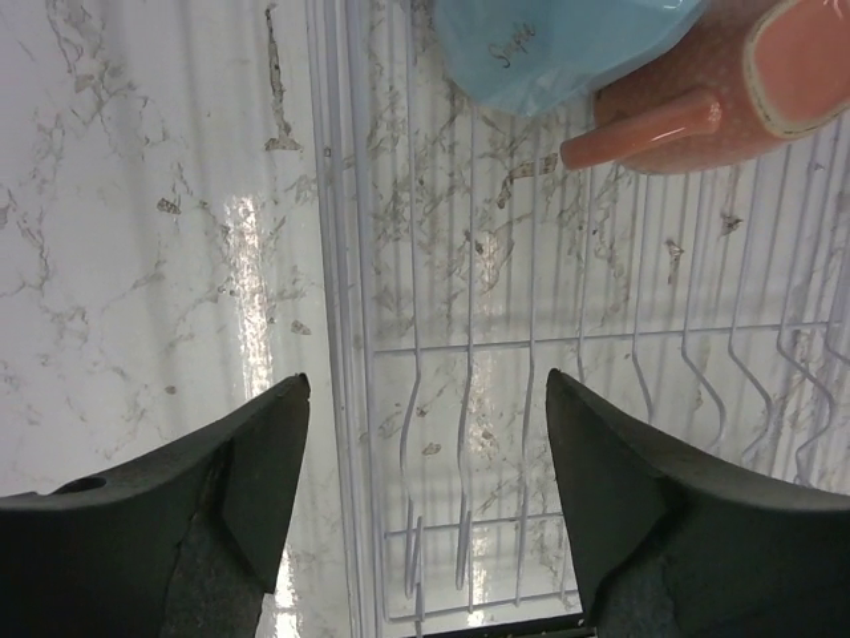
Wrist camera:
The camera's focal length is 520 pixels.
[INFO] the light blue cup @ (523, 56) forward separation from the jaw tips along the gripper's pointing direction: 0.12 metres
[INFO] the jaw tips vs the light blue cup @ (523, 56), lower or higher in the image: lower
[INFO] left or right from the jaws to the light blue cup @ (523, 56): right
